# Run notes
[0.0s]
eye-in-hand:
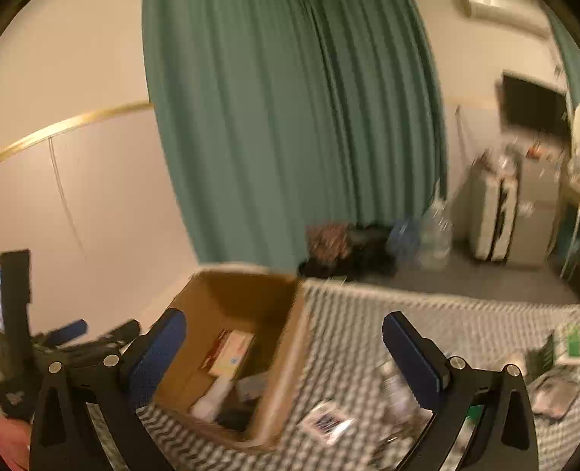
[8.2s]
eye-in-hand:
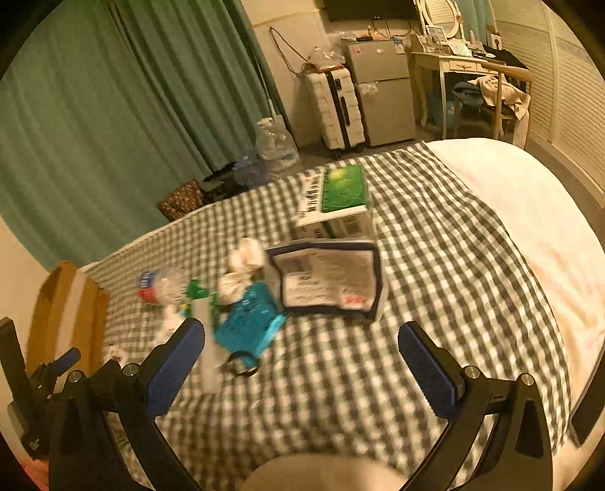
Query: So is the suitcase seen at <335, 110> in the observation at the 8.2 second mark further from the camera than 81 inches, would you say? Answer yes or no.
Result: no
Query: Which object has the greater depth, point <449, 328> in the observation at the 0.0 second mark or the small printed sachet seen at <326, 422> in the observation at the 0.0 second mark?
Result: The more distant is point <449, 328> in the observation at the 0.0 second mark.
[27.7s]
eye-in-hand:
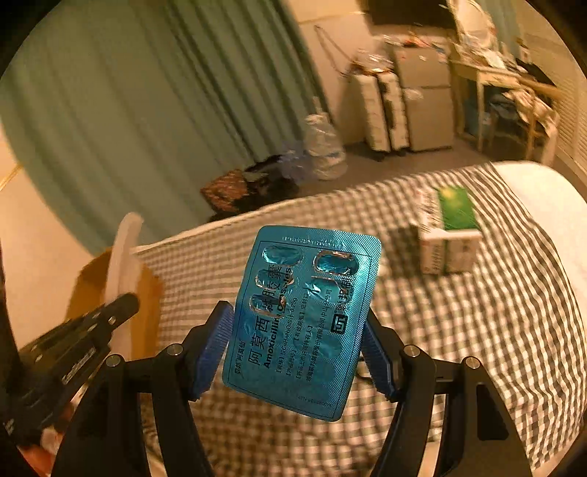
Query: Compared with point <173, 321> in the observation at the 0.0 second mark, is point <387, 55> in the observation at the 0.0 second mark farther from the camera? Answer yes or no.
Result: yes
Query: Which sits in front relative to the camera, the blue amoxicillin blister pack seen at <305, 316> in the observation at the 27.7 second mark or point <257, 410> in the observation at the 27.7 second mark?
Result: the blue amoxicillin blister pack seen at <305, 316> in the observation at the 27.7 second mark
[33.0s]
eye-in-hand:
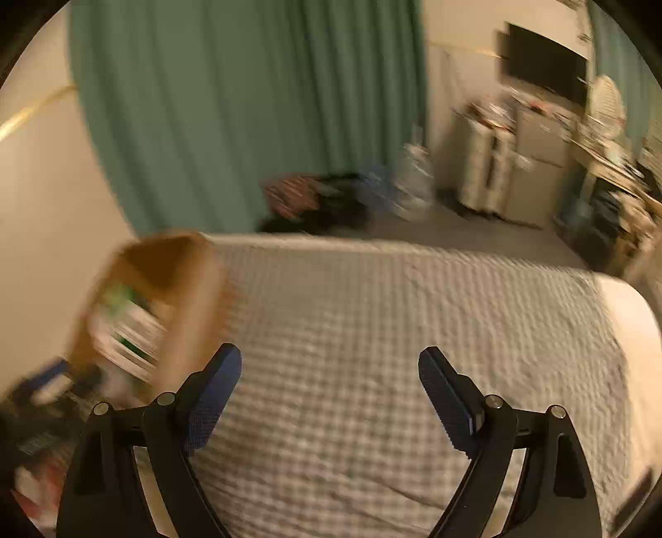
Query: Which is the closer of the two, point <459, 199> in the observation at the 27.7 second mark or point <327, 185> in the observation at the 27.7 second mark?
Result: Point <459, 199> in the observation at the 27.7 second mark is the nearer one.
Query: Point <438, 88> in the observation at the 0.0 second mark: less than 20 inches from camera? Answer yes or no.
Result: no
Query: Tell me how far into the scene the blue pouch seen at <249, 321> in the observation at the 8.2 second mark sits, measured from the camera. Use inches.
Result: The depth is 10.5 inches.
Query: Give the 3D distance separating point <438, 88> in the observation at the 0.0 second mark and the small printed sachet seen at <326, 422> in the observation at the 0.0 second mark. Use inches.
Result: About 78.9 inches, straight-line.
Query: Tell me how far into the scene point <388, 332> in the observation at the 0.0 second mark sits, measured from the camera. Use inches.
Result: It's about 3.8 inches away.
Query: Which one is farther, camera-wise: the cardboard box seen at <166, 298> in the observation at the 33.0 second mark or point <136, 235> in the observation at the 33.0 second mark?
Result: That would be point <136, 235> in the observation at the 33.0 second mark.
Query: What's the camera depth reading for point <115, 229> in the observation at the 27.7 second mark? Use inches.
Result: The camera is 29.5 inches from point <115, 229> in the observation at the 27.7 second mark.
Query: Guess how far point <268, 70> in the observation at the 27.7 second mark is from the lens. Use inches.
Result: Close to 55.6 inches.
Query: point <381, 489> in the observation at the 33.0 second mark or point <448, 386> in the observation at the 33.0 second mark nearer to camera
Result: point <448, 386> in the observation at the 33.0 second mark
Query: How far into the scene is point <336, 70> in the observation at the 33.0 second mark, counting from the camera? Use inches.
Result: I'd estimate 54.1 inches.
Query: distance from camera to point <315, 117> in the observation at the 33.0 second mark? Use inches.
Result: That's 64.7 inches.
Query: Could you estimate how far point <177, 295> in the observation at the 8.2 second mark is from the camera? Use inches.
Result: Point <177, 295> in the observation at the 8.2 second mark sits about 12.1 inches away.
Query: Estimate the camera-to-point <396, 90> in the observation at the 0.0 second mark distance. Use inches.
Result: Somewhere near 58.3 inches.
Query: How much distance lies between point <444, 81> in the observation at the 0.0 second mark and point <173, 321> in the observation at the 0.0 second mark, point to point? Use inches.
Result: I get 79.9 inches.
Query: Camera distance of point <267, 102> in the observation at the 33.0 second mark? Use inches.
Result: Approximately 47.2 inches.
